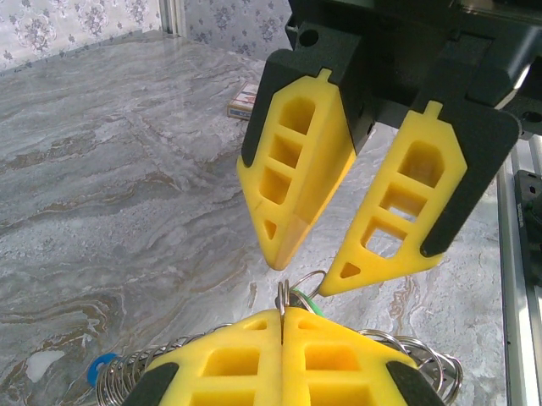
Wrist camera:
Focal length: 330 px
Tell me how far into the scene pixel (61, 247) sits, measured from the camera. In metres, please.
About 0.284 m.
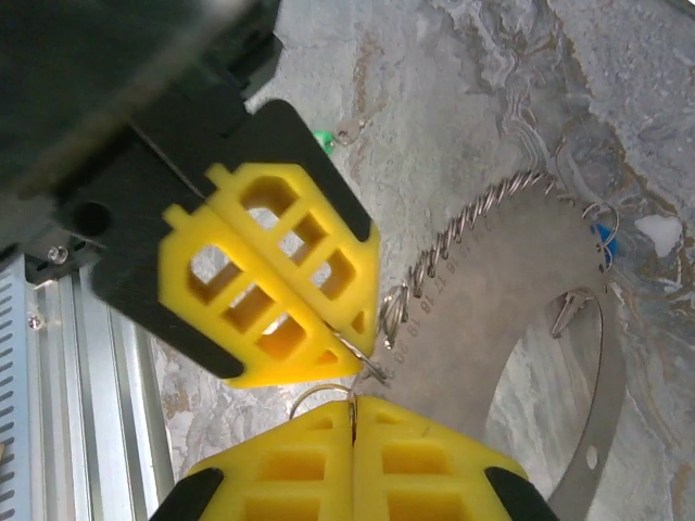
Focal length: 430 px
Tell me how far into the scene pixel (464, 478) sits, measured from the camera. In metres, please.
About 0.060 m.
